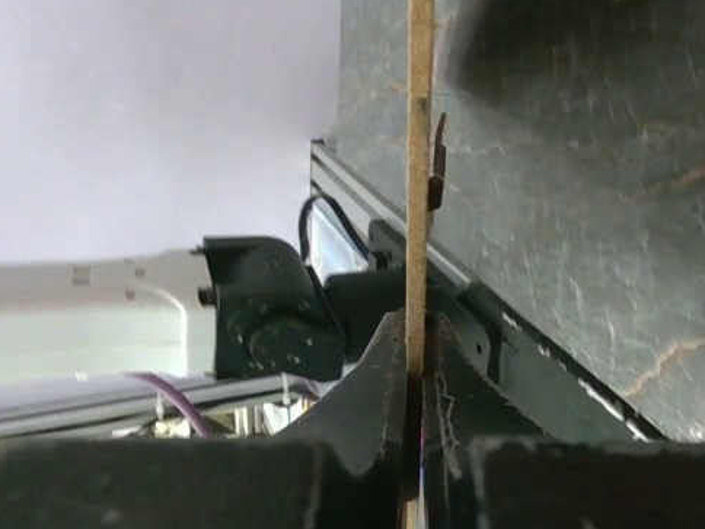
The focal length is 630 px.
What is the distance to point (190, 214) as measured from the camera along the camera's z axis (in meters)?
0.692

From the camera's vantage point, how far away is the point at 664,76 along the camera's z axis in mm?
218

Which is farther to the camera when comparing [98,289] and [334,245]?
[334,245]

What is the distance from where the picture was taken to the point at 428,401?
0.308 ft

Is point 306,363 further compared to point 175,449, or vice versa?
point 306,363

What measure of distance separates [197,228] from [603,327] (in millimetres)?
518

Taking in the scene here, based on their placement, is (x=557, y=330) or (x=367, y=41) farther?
(x=367, y=41)

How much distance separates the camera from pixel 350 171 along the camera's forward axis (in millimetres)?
578

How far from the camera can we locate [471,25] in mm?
347

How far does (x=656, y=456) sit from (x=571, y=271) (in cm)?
26.5

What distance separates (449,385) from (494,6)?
28.2 centimetres

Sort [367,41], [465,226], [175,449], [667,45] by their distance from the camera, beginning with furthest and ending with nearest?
[367,41] → [465,226] → [667,45] → [175,449]

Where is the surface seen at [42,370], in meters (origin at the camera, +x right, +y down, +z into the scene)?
(-0.159, 0.055, 0.346)

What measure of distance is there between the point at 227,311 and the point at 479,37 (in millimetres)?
205

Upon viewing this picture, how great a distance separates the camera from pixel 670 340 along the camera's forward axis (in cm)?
22.8

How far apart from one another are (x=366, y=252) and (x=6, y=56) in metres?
0.364

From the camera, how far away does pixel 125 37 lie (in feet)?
1.982

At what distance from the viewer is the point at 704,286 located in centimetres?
21.0

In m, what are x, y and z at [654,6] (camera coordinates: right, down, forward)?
(0.112, -0.095, 0.219)

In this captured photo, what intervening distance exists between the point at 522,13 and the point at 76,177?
1.609 feet

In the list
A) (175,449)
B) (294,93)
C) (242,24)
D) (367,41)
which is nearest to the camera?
(175,449)

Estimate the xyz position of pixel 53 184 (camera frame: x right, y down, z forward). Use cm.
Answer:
(-28.5, -7.7, 63.8)

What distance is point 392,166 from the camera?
480 mm
